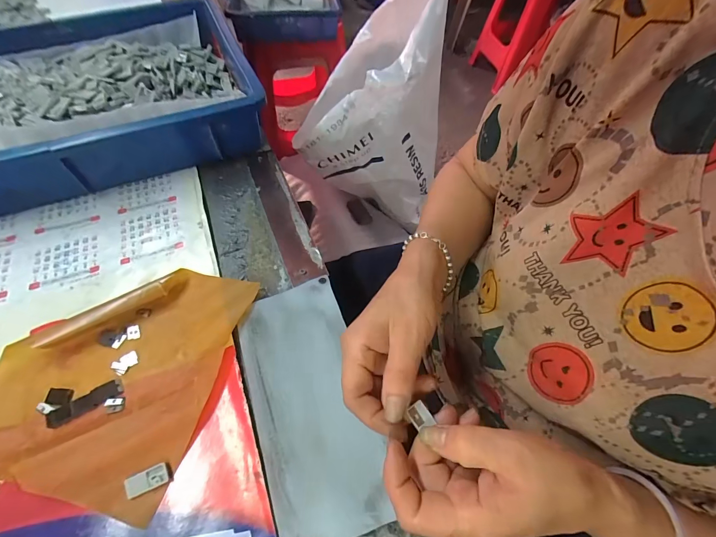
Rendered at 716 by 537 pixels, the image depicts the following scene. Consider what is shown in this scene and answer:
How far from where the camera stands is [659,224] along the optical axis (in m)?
0.204

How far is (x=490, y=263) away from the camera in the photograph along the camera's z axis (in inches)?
12.62

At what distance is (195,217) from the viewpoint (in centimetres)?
38.2

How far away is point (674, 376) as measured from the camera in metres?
0.214

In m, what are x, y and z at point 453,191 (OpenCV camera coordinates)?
(0.103, -0.083, 0.369)

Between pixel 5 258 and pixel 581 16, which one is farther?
pixel 5 258

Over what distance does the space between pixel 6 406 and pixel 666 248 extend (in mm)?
485

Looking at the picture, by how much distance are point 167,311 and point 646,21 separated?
0.399 metres

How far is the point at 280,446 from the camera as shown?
259 millimetres

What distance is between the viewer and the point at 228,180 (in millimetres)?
419

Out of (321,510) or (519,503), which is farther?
(321,510)

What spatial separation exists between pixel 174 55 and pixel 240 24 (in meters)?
0.563

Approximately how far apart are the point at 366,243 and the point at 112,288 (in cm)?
81.5

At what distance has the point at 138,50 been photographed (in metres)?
0.488

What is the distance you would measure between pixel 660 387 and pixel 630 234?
10.0 centimetres

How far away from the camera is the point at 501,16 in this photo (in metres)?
1.709

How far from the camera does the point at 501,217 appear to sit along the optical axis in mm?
340

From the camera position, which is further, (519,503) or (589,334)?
(589,334)

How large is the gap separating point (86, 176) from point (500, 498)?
1.602 feet

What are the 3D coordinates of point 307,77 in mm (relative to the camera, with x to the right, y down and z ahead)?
(-204, -778, 1389)

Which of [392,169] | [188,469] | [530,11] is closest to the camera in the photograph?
[188,469]

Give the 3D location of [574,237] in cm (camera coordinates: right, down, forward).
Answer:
(14.9, -2.1, 23.5)

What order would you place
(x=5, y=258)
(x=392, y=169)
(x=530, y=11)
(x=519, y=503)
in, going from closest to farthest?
1. (x=519, y=503)
2. (x=5, y=258)
3. (x=392, y=169)
4. (x=530, y=11)
